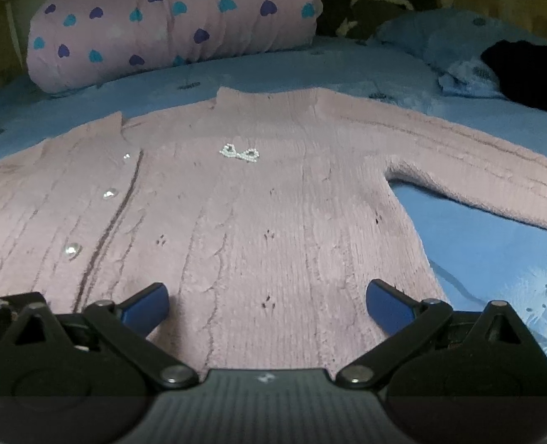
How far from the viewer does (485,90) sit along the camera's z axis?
0.37 meters

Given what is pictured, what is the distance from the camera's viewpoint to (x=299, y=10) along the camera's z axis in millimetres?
641

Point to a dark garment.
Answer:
(545,76)

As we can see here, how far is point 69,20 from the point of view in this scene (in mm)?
568

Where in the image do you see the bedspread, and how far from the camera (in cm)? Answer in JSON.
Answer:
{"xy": [471, 245], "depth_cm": 16.2}

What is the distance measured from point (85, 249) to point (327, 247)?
0.16m

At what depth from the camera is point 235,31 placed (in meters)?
0.66

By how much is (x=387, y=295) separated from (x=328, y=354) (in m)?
0.04

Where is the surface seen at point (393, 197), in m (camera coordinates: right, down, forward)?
(0.074, -0.014, 0.179)

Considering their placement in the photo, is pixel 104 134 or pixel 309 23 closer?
pixel 104 134

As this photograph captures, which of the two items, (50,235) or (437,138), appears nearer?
(50,235)

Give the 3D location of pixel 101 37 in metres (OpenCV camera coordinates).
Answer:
(-0.453, -0.483, 0.609)

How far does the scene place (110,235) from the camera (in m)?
0.20

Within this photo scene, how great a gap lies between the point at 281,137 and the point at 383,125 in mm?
112

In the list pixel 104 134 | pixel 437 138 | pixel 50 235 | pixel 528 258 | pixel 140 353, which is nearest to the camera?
pixel 140 353

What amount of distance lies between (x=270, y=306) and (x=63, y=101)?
0.84 metres

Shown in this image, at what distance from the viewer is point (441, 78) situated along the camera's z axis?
0.42 m

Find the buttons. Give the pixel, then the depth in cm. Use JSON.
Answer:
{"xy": [72, 250], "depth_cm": 18.8}

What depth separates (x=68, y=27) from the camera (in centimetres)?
57.5

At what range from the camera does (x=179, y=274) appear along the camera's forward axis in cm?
16.6

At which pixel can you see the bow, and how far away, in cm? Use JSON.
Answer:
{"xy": [246, 155], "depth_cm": 26.5}
